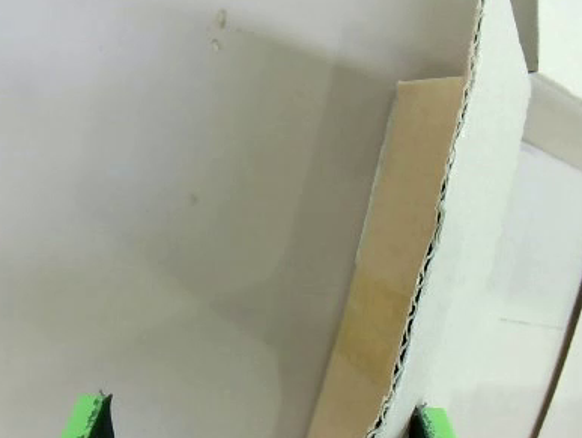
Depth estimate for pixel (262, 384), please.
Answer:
approximately 29.8cm
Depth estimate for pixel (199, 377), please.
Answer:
approximately 28.2cm
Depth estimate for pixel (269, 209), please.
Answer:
approximately 28.6cm
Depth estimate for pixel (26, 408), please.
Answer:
approximately 24.5cm
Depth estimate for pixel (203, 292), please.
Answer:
approximately 27.7cm
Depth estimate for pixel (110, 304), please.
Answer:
approximately 25.8cm
